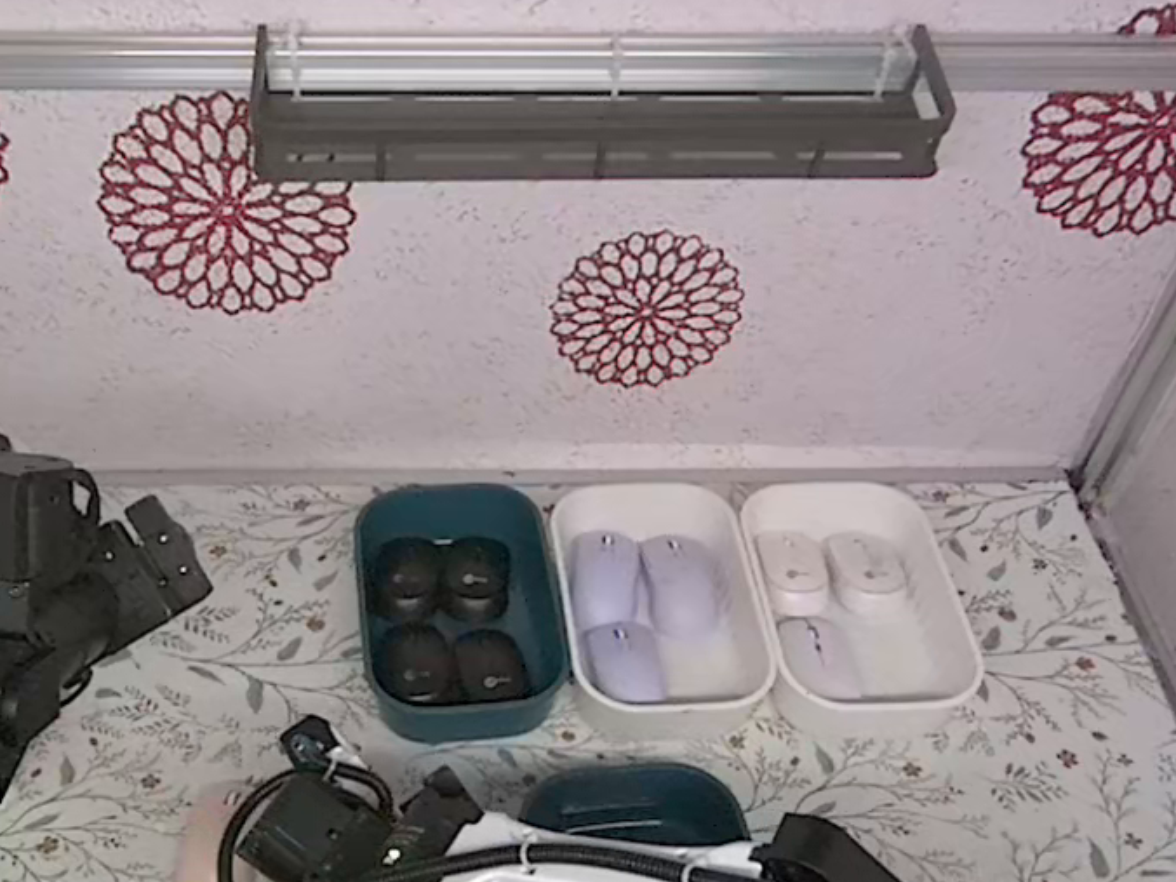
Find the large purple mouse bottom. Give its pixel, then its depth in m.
(688, 580), 1.121 m
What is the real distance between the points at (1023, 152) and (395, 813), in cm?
72.4
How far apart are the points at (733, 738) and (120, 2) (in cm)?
72.7
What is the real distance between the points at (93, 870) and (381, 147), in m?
0.567
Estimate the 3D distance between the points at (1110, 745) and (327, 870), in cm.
69.1
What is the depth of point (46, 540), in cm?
62.7
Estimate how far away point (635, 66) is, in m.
0.942
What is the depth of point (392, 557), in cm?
114.8
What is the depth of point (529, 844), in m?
0.653
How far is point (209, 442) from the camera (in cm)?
124.5
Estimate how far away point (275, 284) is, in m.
1.116
